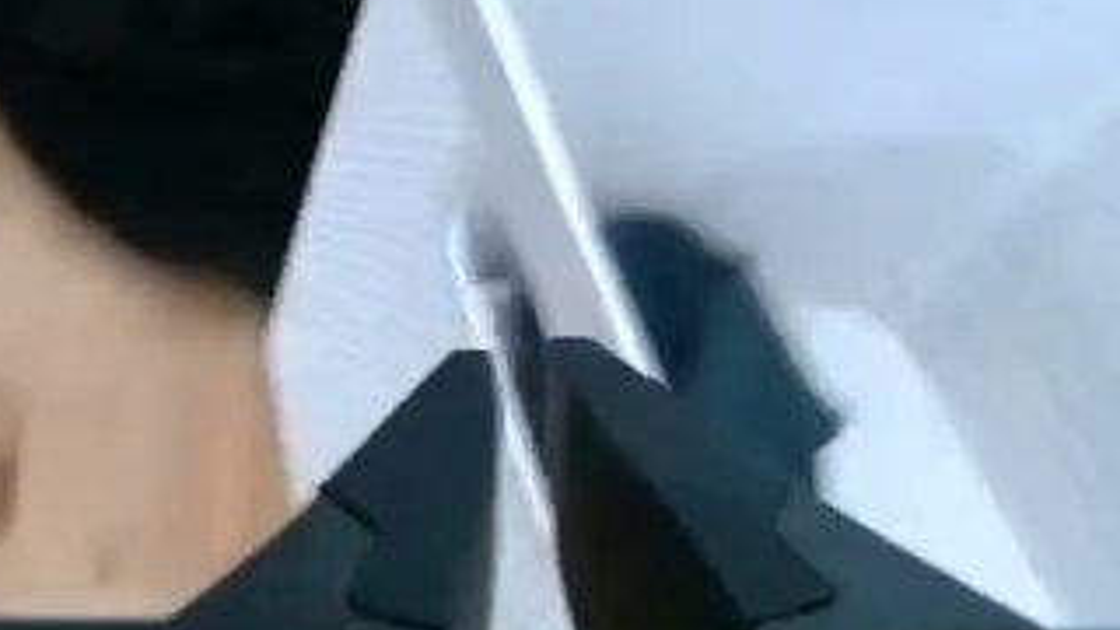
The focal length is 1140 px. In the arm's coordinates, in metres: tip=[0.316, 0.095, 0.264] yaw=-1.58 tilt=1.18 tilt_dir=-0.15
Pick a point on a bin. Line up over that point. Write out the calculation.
Bin: pixel (985, 78)
Spot straight below the gripper: below the image
Gap right in the image ~ 0.267 m
Gap up in the image ~ 0.305 m
Image right, in the arm's axes = (cos(yaw), sin(yaw)) = (cos(-1.58), sin(-1.58)) = (-0.009, -1.000)
Image up, in the arm's axes = (-sin(yaw), cos(yaw)) = (1.000, -0.009)
Move = gap right * image right + gap up * image up = 0.267 * (-0.009, -1.000) + 0.305 * (1.000, -0.009) = (0.303, -0.270) m
New position = tip + move = (0.316, 0.095) + (0.303, -0.270) = (0.619, -0.175) m
Distance to move = sqrt(0.303**2 + (-0.270)**2) = 0.406 m
Already lined up (within 0.02 m)? 0.406 >= 0.02, so no
